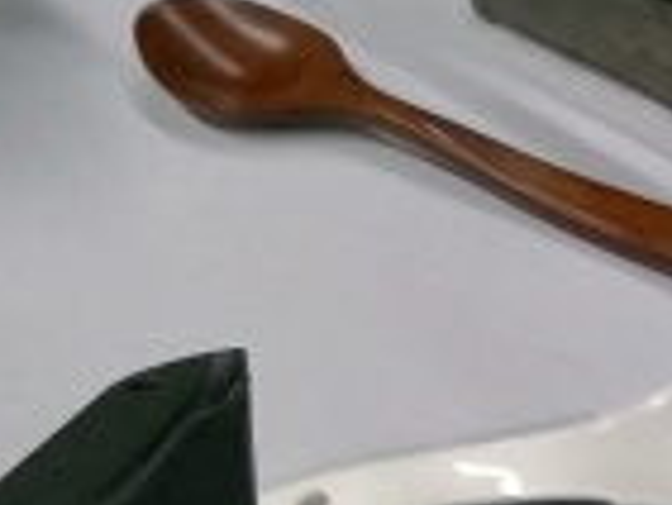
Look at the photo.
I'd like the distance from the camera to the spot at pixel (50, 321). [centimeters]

24.2

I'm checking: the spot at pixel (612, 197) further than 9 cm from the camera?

Yes.

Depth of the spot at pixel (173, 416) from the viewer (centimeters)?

8.2

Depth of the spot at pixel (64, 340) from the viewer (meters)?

0.237

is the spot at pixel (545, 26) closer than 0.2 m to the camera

No.

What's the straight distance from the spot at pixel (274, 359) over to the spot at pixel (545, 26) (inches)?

4.7

